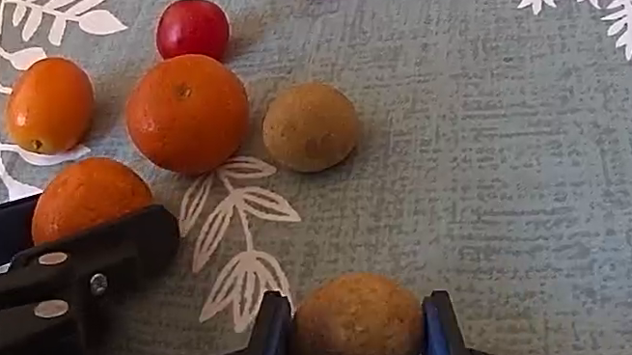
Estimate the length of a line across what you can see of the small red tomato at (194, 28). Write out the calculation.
Real size ≈ 2.8 cm
Opposite edges: (157, 28), (229, 29)
Apparent size = √((229 - 157)² + (29 - 28)²) = 72 px
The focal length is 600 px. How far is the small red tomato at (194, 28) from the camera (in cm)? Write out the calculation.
Depth = focal length × real size / apparent size = 600 × 2.8 / 72 = 23.3 cm
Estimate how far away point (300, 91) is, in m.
0.175
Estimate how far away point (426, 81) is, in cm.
19.7
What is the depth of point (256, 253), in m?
0.169
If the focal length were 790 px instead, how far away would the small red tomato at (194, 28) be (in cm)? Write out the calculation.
Depth = focal length × real size / apparent size = 790 × 2.8 / 72 = 30.7 cm
